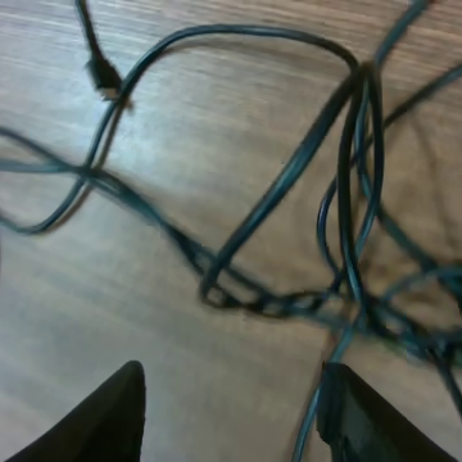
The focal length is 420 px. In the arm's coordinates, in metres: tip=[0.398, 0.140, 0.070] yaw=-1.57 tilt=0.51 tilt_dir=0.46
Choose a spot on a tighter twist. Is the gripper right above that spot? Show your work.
Tighter twist: at (273, 306)
Where the gripper would land: (286, 319)
Error right in the picture ~ -0.005 m
Error up in the picture ~ 0.006 m
Picture right, in the arm's axes = (cos(yaw), sin(yaw)) = (cos(-1.57), sin(-1.57)) = (0.001, -1.000)
Picture up, in the arm's axes = (-sin(yaw), cos(yaw)) = (1.000, 0.001)
Move = error right * picture right + error up * picture up = -0.005 * (0.001, -1.000) + 0.006 * (1.000, 0.001) = (0.006, 0.005) m
Goal = tip + move = (0.398, 0.140) + (0.006, 0.005) = (0.404, 0.145) m
Length of the move = sqrt(0.006**2 + 0.005**2) = 0.008 m
Lined up (within 0.02 m)? 0.008 < 0.02, so yes
